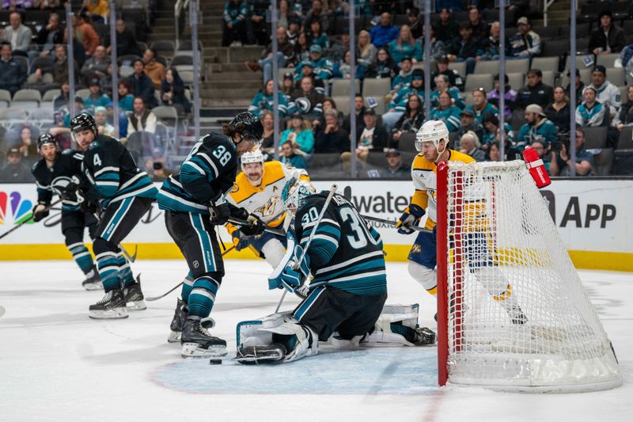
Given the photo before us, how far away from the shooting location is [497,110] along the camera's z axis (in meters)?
16.9

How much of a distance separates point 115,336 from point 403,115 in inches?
301

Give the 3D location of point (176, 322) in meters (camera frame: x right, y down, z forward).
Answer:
(-0.72, 0.58, 9.63)

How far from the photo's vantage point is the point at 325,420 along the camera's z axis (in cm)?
648

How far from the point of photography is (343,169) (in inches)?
701

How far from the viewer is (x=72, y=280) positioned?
15.6 m

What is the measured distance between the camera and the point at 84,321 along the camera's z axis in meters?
11.3

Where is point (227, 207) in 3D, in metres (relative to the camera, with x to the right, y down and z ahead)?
(-0.43, -0.02, 9.05)

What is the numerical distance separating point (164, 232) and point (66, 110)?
167 centimetres

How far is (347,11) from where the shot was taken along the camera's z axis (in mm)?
18344

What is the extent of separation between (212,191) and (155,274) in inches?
292

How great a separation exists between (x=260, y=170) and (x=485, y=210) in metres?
3.91

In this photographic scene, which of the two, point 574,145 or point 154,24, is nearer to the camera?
point 574,145

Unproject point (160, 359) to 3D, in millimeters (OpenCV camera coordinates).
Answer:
(-745, 706, 8859)

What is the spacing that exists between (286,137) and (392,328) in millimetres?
9018

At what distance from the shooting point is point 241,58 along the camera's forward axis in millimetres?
20031

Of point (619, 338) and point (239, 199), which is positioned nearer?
point (619, 338)

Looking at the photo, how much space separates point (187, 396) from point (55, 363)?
1659mm

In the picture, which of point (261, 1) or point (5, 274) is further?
point (261, 1)

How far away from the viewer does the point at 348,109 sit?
58.5ft

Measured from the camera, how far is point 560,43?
55.6ft

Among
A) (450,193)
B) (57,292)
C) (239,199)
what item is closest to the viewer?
(450,193)

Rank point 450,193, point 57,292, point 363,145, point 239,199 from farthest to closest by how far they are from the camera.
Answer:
point 363,145
point 57,292
point 239,199
point 450,193
